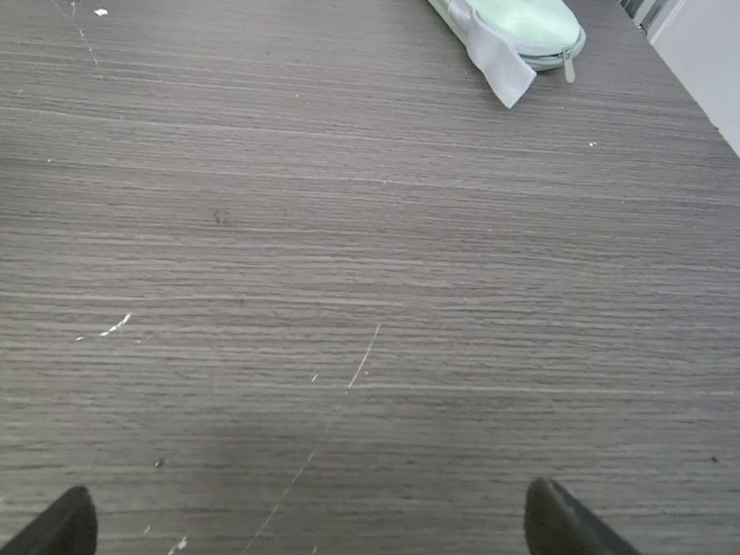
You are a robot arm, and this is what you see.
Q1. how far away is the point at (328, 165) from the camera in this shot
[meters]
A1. 0.219

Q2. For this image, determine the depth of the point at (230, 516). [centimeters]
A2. 13.3

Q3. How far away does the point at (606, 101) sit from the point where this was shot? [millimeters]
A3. 312

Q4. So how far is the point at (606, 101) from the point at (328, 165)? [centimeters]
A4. 21.3

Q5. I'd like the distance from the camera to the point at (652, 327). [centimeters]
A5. 21.1

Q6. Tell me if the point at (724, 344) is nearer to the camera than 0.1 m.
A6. nope

